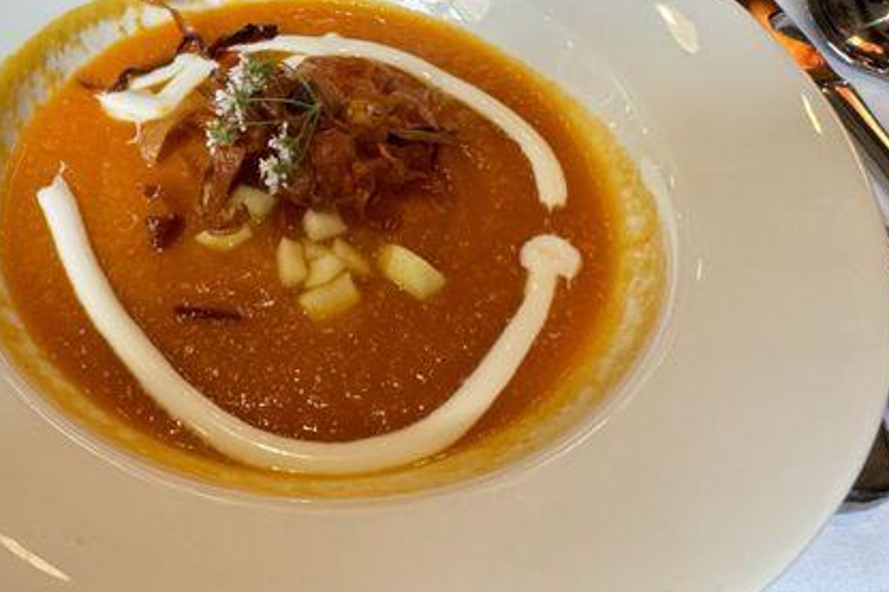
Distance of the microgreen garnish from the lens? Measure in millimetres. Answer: Roughly 410 mm.
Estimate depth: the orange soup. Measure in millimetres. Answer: Roughly 407 mm.
